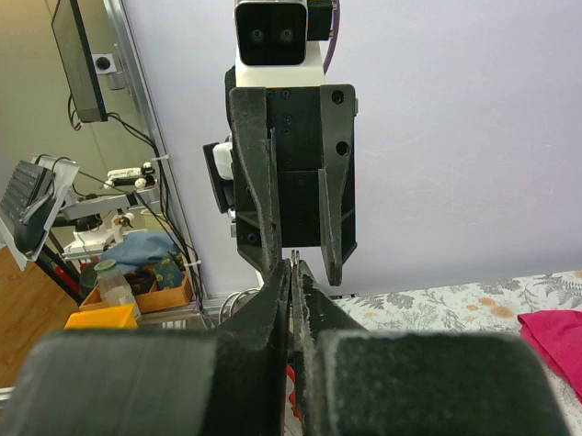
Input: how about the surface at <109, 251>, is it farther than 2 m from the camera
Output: No.
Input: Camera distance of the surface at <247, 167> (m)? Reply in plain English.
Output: 0.196 m or so.
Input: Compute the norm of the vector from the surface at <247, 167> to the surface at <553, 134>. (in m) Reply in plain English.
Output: Approximately 0.810 m.
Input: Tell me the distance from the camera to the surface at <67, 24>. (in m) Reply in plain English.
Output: It's about 0.602 m away.
